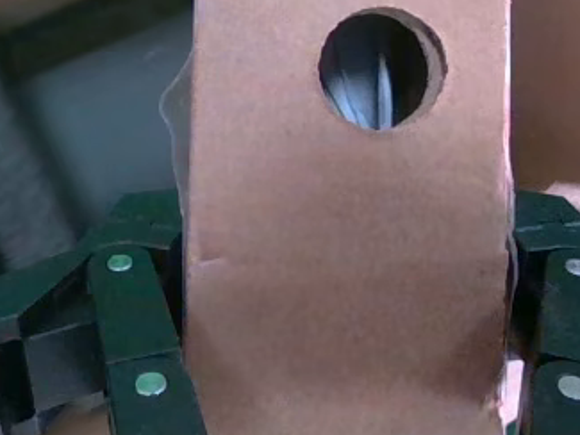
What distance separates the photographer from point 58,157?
55.1cm

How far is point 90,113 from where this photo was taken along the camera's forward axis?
554 mm

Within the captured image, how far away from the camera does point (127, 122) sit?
1.834 ft

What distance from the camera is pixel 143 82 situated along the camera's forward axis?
55.8 centimetres

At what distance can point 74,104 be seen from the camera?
551 mm

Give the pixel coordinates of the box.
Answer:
(347,246)
